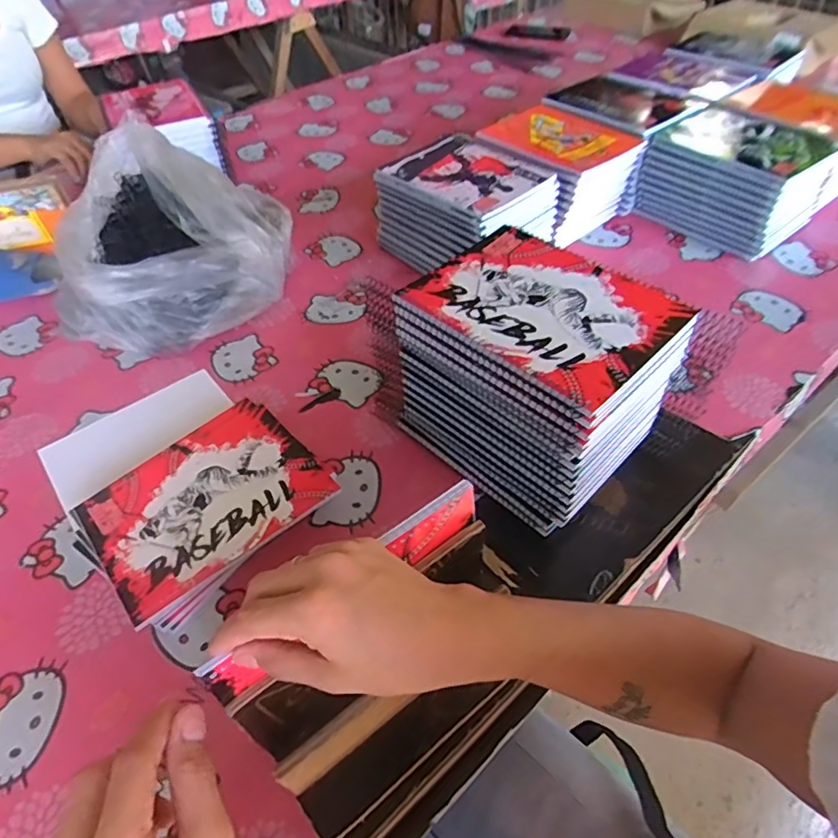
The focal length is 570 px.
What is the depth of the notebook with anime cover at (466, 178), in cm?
79.5
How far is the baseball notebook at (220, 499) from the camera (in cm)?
52.8
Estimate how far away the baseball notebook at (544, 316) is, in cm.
47.6
